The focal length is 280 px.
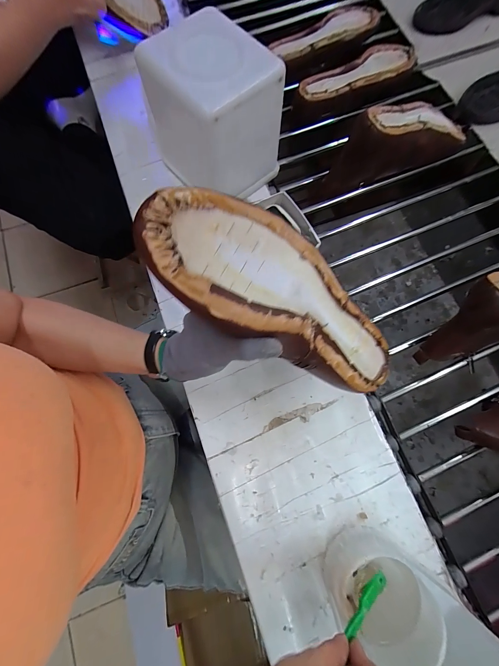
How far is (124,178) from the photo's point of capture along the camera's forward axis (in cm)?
63.8

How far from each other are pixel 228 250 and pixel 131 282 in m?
1.20

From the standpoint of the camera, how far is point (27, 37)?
482 millimetres

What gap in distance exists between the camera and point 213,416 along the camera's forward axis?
38.1 centimetres

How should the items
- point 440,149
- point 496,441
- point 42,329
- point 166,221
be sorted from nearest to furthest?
point 166,221, point 42,329, point 496,441, point 440,149

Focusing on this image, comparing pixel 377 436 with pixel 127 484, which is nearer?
pixel 127 484

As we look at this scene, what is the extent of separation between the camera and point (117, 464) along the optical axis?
0.29m

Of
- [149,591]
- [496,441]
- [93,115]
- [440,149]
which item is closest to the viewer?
[496,441]

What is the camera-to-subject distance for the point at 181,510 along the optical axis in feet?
1.42

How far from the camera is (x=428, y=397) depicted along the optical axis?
0.58m

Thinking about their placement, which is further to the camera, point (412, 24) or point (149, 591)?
point (149, 591)

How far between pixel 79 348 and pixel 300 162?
0.52 metres

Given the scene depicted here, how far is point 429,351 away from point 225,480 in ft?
1.16

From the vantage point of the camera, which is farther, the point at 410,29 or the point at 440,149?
the point at 410,29

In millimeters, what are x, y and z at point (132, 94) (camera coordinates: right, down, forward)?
(-227, -465, 544)

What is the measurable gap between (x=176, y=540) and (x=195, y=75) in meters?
0.61

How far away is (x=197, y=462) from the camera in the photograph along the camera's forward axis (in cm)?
49.1

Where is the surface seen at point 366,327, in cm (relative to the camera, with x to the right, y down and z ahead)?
(10.9, -0.5, 26.1)

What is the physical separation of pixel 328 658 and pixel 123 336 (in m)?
0.33

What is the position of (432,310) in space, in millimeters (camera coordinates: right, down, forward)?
(420, -53, 644)

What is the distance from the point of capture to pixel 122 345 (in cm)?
28.6

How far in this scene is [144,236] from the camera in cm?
16.9

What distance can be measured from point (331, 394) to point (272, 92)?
1.294 feet
